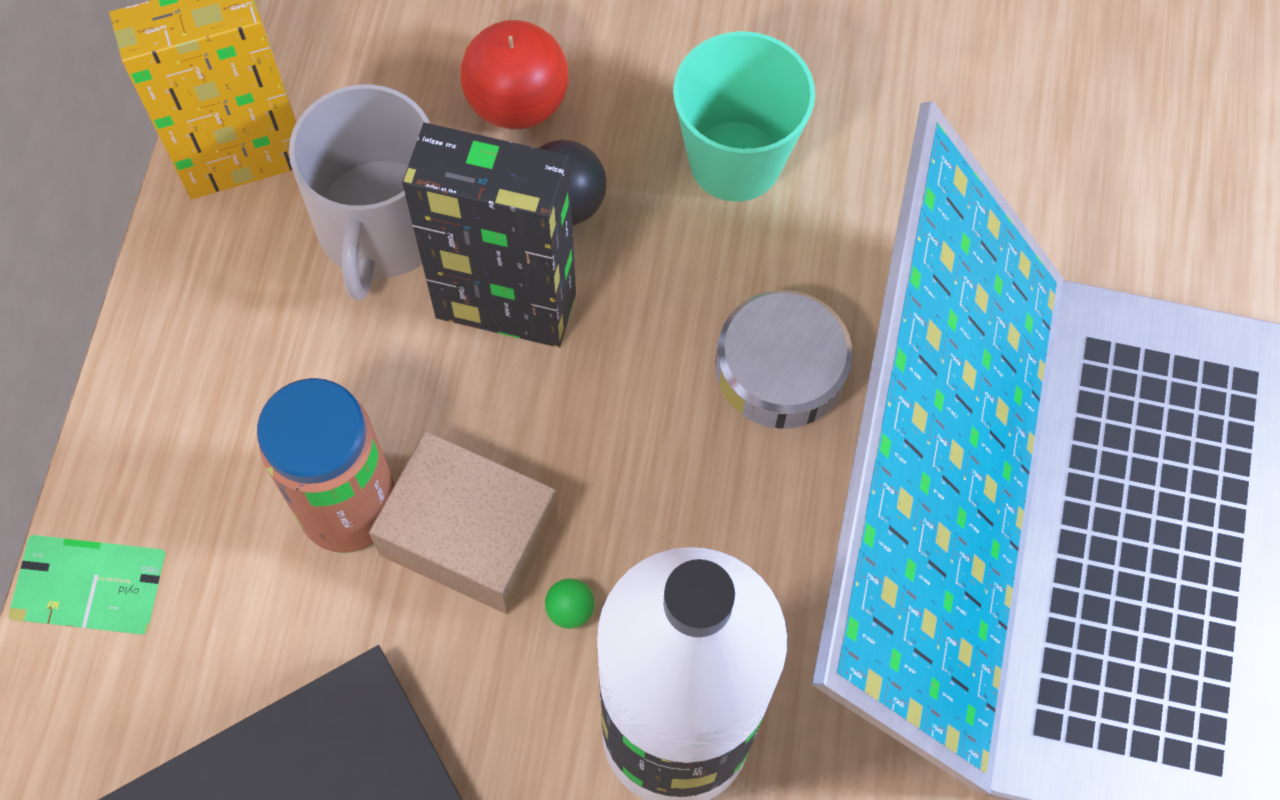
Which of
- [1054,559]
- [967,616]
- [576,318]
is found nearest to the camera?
[967,616]

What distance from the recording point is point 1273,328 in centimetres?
107.2

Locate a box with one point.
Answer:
(465, 522)

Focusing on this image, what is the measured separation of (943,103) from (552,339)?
1.069ft

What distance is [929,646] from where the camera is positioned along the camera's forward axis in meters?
0.901

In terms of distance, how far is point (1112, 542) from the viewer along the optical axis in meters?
1.016

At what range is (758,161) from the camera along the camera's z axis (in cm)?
104.7

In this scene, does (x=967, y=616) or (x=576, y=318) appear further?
(x=576, y=318)

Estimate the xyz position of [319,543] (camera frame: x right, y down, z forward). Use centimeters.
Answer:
(-19.6, 8.8, 100.8)

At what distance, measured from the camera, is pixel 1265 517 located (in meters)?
1.024

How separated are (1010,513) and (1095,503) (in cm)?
6.6

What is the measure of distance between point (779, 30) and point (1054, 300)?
0.278 metres

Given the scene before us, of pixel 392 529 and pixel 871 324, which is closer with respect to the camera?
pixel 392 529

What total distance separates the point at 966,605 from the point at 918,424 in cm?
11.7

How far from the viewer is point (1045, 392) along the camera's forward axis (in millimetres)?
1052

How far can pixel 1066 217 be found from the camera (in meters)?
1.115

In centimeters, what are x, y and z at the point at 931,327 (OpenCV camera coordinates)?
(16.2, -4.0, 91.8)

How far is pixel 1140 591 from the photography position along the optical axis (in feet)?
3.296
